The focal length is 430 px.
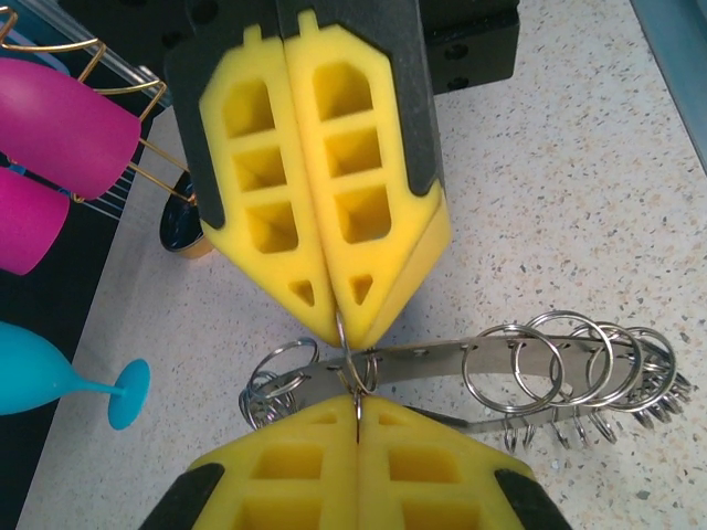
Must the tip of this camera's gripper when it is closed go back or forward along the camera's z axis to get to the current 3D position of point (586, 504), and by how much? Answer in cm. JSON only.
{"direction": "forward", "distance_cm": 10.1}

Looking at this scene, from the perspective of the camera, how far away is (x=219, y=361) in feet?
1.295

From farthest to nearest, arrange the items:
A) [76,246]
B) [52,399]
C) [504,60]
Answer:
[76,246] → [52,399] → [504,60]

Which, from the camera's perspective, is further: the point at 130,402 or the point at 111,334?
the point at 111,334

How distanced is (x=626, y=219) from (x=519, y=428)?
5.01 inches

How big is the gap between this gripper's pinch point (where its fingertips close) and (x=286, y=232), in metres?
0.045

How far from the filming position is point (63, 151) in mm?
311

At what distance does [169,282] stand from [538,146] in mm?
422

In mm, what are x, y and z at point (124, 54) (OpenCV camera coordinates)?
(-57, -52, 106)

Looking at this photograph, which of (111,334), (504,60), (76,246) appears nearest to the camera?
(504,60)

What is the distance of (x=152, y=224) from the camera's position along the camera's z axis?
60.5 cm

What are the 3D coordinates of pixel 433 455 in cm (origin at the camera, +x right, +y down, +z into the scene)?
(1.3, 3.2, 7.1)

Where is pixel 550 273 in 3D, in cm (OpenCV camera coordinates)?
(11.3, 0.5, 24.6)

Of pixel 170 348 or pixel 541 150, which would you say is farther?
pixel 170 348

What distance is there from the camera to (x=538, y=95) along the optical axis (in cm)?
30.0

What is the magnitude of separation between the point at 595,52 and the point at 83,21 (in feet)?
1.006

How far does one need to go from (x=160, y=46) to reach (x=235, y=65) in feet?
0.120

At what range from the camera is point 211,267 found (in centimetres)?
46.7

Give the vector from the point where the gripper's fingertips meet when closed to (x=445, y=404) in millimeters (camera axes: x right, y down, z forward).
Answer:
(53, 48, 160)

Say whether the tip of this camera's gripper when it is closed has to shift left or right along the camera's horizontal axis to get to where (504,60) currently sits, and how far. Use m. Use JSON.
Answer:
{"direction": "right", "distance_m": 0.042}

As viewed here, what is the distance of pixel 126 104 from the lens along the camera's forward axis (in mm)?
756

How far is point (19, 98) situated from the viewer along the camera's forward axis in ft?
0.945

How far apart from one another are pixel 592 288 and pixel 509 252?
0.174 ft

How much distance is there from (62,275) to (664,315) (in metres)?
0.697

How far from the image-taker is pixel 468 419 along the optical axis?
0.793 feet

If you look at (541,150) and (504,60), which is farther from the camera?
(541,150)

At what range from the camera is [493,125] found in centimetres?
31.3
